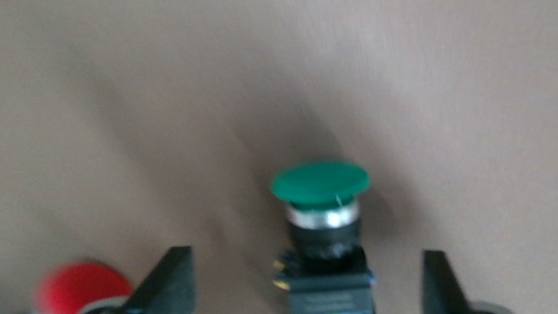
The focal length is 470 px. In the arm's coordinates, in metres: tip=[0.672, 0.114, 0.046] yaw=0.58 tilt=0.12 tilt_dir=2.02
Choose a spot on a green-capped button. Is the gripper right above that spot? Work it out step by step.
Green-capped button: pixel (323, 186)
Where the gripper would land: (313, 250)
Gap right in the image: about 0.004 m
Gap up in the image: about 0.025 m
Image right, in the arm's axes = (cos(yaw), sin(yaw)) = (cos(0.58), sin(0.58)) = (0.836, 0.548)
Image up, in the arm's axes = (-sin(yaw), cos(yaw)) = (-0.548, 0.836)
Move = gap right * image right + gap up * image up = 0.004 * (0.836, 0.548) + 0.025 * (-0.548, 0.836) = (-0.010, 0.023) m
Target = tip + move = (0.672, 0.114) + (-0.010, 0.023) = (0.662, 0.137) m
Distance to move = sqrt((-0.010)^2 + 0.023^2) = 0.025 m
Lined up (within 0.02 m)? 0.025 >= 0.02, so no
